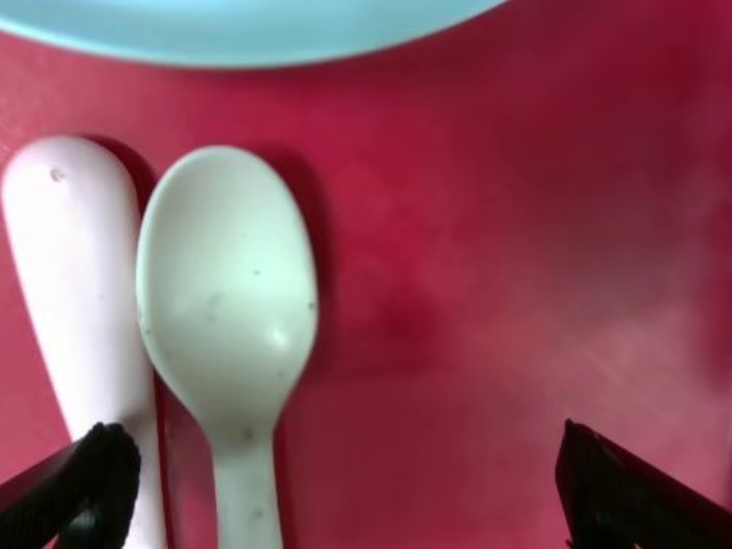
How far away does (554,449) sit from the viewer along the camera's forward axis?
0.129m

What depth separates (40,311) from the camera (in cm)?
8.6

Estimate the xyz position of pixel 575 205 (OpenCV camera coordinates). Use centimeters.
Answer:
(4.6, -1.5, 11.0)

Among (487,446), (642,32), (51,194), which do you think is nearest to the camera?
(51,194)

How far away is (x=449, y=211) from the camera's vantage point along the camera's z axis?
0.104 metres

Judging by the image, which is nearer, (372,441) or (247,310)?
(247,310)

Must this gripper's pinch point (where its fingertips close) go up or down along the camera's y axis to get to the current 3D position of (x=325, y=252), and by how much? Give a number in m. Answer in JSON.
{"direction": "up", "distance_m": 0.039}

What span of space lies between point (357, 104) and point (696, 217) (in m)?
0.084

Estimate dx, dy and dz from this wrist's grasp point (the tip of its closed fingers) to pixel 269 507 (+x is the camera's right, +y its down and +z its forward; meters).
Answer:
(-0.017, 0.017, 0.012)

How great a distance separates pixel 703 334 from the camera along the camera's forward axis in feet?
0.419

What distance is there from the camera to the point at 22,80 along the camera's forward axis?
0.267 feet

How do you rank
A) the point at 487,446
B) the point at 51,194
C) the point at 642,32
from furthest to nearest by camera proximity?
the point at 487,446 → the point at 642,32 → the point at 51,194

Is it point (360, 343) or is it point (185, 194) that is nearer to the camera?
point (185, 194)

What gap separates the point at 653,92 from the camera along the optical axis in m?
0.106

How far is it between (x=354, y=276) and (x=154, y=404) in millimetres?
48

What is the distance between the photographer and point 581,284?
0.116 metres

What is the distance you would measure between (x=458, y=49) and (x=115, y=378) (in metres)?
0.091

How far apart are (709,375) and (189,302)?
0.432ft

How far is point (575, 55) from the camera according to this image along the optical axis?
0.101 meters

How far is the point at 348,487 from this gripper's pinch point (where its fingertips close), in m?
0.029

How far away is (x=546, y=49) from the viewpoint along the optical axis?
99 mm

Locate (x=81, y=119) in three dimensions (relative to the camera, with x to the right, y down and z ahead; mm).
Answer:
(-50, -27, 85)

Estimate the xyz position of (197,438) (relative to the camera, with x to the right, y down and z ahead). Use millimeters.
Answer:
(-37, 36, 107)

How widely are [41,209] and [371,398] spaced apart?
7.5 cm

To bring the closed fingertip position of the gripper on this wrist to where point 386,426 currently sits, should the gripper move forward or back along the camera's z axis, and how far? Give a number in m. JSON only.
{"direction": "forward", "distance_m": 0.021}

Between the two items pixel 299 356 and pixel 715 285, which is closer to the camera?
pixel 299 356

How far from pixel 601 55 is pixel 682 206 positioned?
0.041 m
